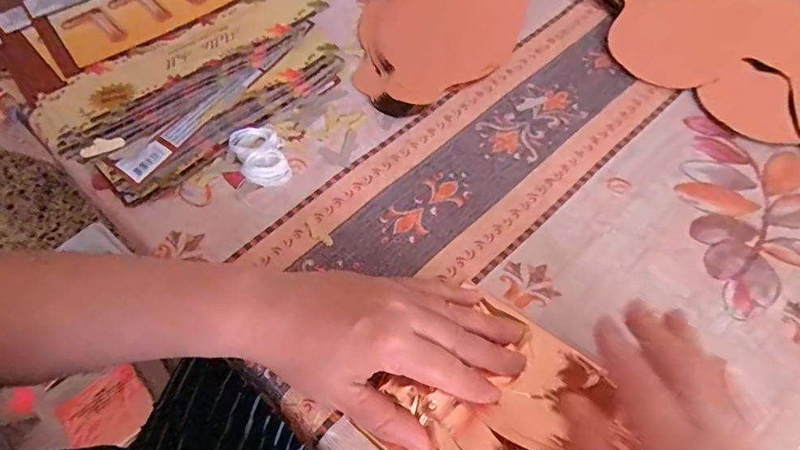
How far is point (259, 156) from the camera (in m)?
0.334
